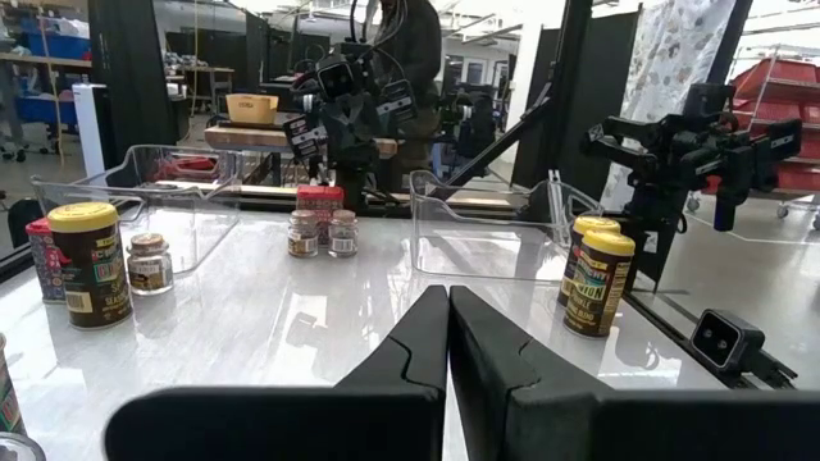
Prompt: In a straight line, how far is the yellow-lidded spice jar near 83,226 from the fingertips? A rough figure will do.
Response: 38cm.

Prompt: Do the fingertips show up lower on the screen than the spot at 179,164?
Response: Yes.

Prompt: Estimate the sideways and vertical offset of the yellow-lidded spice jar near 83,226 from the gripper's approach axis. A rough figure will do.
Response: Left by 29cm / down by 6cm.

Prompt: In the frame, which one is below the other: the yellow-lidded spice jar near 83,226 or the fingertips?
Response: The fingertips.

